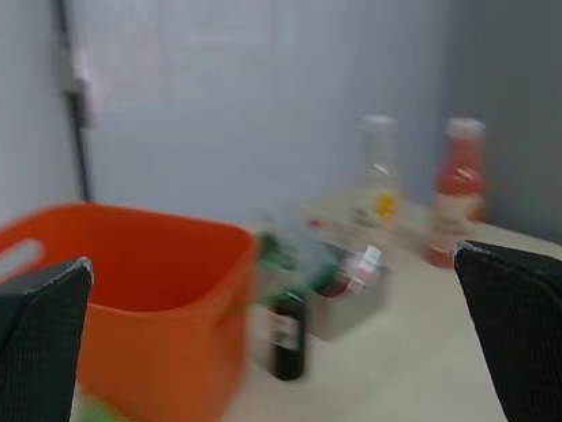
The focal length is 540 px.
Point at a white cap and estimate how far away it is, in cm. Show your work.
Pixel: (461, 129)
Edge pixels: (446, 127), (484, 127)
Span in pixels = 484 - 446 = 38 px
Actual span ~ 4.8 cm
Depth = focal length * actual span / span in pixels = 540 * 4.8 / 38 = 68.2 cm
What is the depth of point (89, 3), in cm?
76.0
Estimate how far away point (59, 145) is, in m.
0.80
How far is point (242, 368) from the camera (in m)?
0.51
